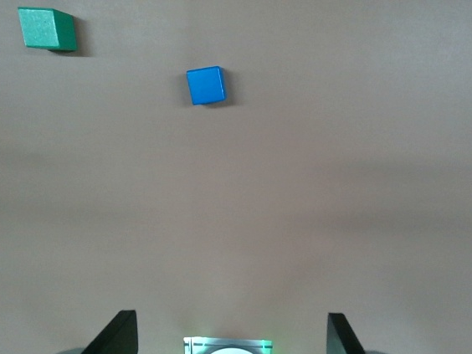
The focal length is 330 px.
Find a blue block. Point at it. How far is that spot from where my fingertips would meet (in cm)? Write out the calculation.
Where the fingertips would meet: pixel (236, 320), depth ≈ 16.4 cm
Blue block: pixel (206, 81), depth ≈ 47.7 cm
Ahead = object depth - fingertip depth = 47.7 - 16.4 = 31.3 cm
Right of the fingertips ≈ -6.5 cm
Down from the fingertips ≈ -23.8 cm
Total distance = √(ahead² + right² + down²) = √(31.3² + (-6.5)² + (-23.8)²) = 39.9 cm
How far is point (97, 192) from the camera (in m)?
0.58
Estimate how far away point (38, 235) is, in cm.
61.0
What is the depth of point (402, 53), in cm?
50.8
